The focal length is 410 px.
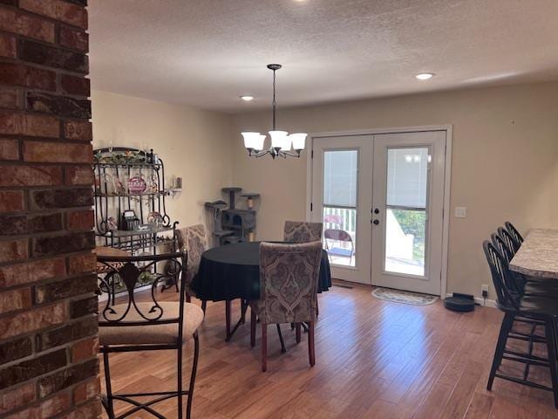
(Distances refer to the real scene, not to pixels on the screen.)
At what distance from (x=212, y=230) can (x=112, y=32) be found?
3.70 m

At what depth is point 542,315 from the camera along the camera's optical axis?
2.47 metres

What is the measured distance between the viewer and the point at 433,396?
8.63 feet

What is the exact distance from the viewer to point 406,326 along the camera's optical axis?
3844 mm

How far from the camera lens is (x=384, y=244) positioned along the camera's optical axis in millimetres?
5035

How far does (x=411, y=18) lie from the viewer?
7.84 feet

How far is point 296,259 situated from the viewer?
2.89m

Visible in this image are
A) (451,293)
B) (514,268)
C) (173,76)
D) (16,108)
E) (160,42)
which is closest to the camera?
(16,108)

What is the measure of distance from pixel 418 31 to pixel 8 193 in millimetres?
2481

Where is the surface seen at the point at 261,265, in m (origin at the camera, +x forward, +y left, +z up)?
(2.90, 0.12, -0.40)

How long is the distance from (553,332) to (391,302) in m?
2.13

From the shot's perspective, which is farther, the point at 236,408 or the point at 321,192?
the point at 321,192

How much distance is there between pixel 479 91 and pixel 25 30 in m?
4.36

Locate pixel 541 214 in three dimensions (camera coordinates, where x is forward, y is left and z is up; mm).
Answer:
(4078, -2643, -48)

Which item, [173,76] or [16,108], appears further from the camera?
[173,76]

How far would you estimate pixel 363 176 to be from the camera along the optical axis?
16.7ft

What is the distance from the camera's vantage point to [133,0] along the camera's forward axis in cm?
217

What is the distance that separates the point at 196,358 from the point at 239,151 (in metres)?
4.38

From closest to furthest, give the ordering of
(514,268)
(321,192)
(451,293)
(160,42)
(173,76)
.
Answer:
(514,268)
(160,42)
(173,76)
(451,293)
(321,192)

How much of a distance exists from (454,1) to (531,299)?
194cm

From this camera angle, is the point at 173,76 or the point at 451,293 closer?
the point at 173,76

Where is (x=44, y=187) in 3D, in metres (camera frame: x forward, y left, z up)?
(1.12, 0.64, 0.06)

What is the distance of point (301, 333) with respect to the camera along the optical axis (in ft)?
12.1
